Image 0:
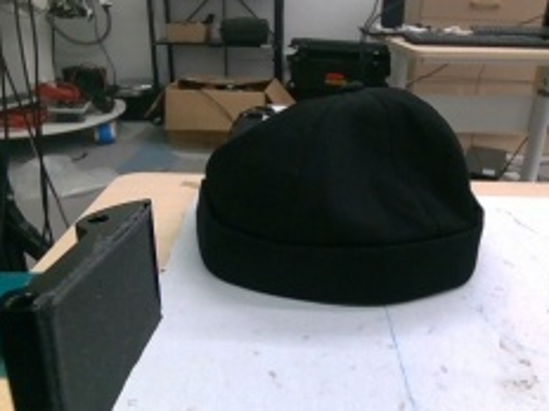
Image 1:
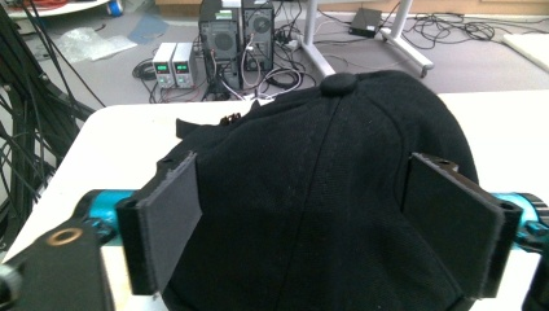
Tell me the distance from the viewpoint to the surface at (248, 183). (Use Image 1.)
0.11 m.
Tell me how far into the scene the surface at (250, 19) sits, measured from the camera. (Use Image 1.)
1.34 m.
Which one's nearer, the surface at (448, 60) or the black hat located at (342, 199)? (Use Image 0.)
The black hat located at (342, 199).
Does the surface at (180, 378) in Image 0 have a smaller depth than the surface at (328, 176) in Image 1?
No.
